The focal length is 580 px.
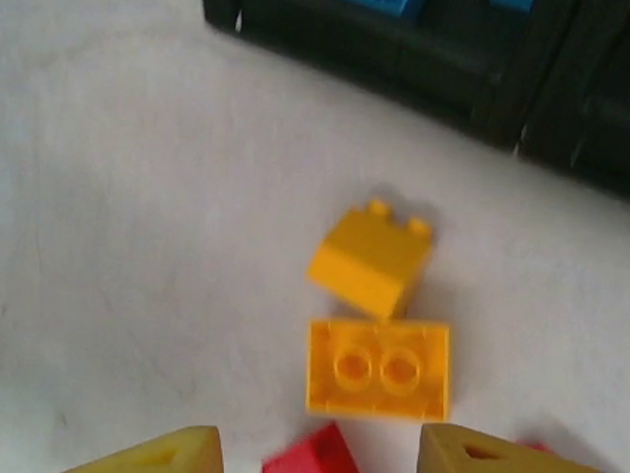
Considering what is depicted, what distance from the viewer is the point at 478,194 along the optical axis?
0.687ft

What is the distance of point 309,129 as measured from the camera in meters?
0.231

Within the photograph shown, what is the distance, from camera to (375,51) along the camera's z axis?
0.607 ft

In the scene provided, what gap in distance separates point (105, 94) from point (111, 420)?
0.145m

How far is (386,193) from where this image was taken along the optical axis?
22.0 cm

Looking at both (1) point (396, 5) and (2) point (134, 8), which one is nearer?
(1) point (396, 5)

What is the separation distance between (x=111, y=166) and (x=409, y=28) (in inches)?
5.85

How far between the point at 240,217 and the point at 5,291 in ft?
0.415

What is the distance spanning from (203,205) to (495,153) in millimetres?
118

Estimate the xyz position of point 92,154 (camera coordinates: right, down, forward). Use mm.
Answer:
(-101, -37, 263)

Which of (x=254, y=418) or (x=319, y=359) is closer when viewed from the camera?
(x=319, y=359)

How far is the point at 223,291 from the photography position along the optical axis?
23.8cm

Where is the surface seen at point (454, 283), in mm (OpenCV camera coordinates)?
(50, 17, 210)

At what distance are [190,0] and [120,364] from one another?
0.161 m

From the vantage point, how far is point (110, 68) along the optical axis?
0.862 feet

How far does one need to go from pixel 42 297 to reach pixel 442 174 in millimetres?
187

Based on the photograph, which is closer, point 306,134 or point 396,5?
point 396,5

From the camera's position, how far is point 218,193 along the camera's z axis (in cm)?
24.2

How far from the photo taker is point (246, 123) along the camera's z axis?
0.240m

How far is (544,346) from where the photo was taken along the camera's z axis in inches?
7.84

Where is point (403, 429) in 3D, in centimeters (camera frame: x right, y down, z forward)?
(3.2, 7.0, 21.2)

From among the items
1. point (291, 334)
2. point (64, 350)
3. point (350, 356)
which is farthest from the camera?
point (64, 350)

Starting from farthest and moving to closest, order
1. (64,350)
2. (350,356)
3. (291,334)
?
1. (64,350)
2. (291,334)
3. (350,356)
